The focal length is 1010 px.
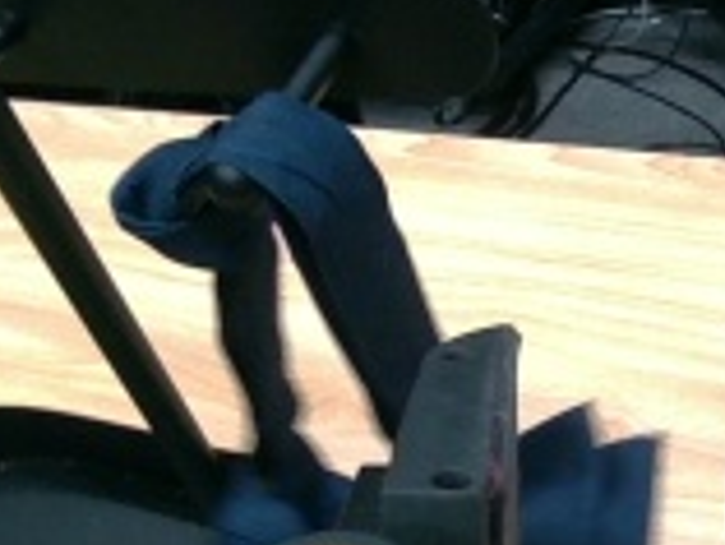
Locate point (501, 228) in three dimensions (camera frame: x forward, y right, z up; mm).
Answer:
(422, 59, 18)

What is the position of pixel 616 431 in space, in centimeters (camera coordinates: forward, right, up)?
(31.6, 8.3, -5.2)

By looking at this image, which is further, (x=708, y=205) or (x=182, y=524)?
(x=708, y=205)

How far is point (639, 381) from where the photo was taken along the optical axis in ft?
1.089

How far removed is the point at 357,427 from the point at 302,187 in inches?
8.72

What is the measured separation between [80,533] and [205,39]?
0.219 m

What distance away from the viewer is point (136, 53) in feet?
0.623

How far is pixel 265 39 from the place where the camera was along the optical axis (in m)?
0.175

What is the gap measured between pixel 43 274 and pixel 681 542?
1.063 feet

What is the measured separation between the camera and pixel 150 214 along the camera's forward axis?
0.513 feet

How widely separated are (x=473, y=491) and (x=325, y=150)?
0.079 metres

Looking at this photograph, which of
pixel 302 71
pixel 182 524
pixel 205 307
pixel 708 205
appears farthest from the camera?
pixel 205 307

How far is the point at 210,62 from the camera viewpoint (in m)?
0.184

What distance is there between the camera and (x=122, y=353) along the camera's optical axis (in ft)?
0.893

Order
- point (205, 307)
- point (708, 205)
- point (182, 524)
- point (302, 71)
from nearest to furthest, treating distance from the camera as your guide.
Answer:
1. point (302, 71)
2. point (182, 524)
3. point (708, 205)
4. point (205, 307)

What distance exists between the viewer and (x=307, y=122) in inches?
5.81

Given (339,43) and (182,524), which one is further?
(182,524)

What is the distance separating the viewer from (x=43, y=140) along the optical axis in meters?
0.597

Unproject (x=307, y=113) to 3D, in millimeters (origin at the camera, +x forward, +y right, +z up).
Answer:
(149, -7, 22)

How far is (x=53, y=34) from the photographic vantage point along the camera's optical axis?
0.195 metres

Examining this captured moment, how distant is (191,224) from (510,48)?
1594mm

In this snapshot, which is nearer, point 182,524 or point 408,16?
point 408,16

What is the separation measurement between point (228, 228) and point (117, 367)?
5.22 inches
